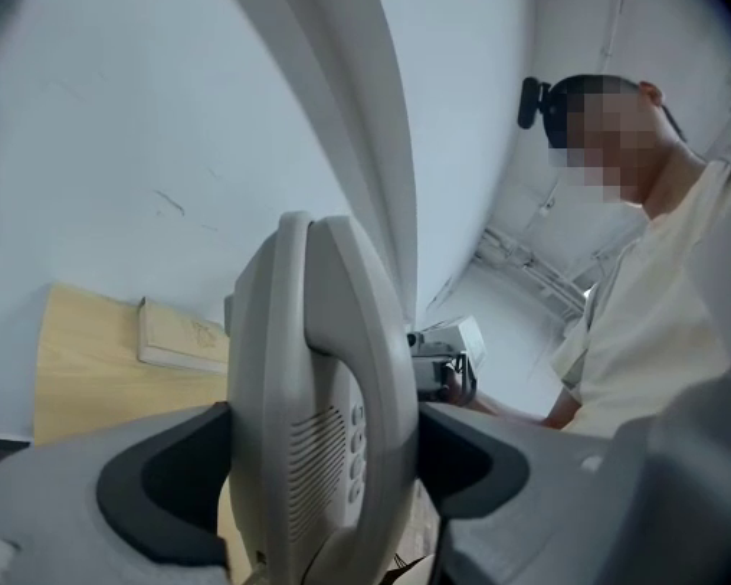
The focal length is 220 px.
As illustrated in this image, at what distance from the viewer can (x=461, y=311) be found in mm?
3262

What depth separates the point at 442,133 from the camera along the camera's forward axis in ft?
1.99

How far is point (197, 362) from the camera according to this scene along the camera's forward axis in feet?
1.14

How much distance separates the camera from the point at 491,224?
8.683ft

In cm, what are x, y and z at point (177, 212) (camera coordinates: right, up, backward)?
(-36.7, 16.6, -32.5)

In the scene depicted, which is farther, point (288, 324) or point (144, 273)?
point (144, 273)

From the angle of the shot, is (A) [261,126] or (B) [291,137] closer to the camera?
(A) [261,126]

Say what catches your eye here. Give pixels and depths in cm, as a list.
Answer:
- handset (387, 409): 6.0 cm

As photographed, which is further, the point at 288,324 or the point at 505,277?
the point at 505,277

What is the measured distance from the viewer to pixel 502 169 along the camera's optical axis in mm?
1679

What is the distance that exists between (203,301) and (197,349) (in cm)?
17.7

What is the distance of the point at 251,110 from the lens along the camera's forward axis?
0.33 m

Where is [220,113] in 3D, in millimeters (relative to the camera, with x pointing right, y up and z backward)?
(-256, 343, -285)

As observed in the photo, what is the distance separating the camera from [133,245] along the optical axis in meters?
0.28

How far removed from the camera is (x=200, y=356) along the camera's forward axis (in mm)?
352

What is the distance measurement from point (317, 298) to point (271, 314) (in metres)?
0.02

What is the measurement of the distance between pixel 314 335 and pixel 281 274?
0.02m

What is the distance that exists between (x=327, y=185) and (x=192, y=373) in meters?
0.61
